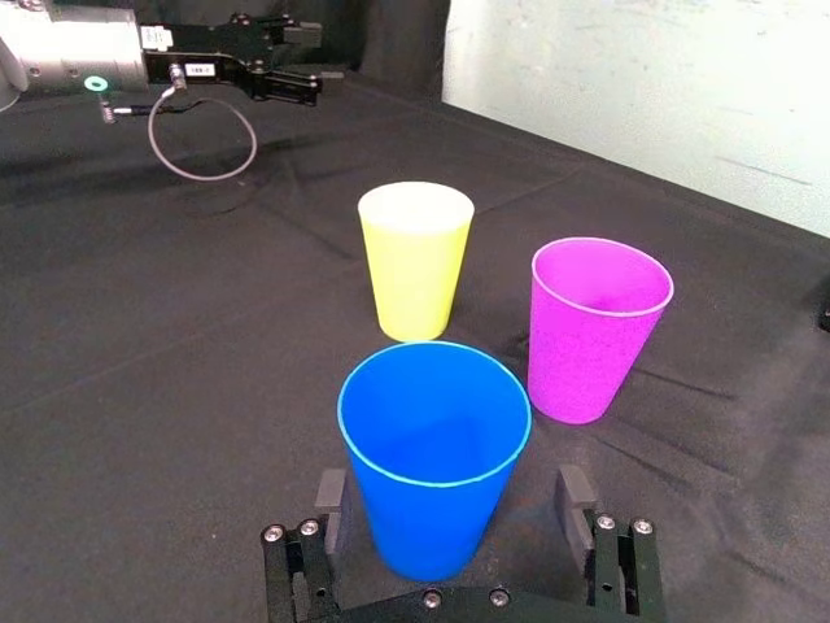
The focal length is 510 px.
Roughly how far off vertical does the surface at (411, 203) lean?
28°.
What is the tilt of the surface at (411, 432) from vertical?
8°.
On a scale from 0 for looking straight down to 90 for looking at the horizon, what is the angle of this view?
53°.
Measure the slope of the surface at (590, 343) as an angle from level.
82°.
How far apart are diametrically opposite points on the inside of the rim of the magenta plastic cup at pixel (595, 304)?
6.0 cm.
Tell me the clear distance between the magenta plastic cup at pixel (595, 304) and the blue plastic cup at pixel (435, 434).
5.0 cm.
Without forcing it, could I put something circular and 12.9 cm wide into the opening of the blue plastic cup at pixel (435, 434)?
No.
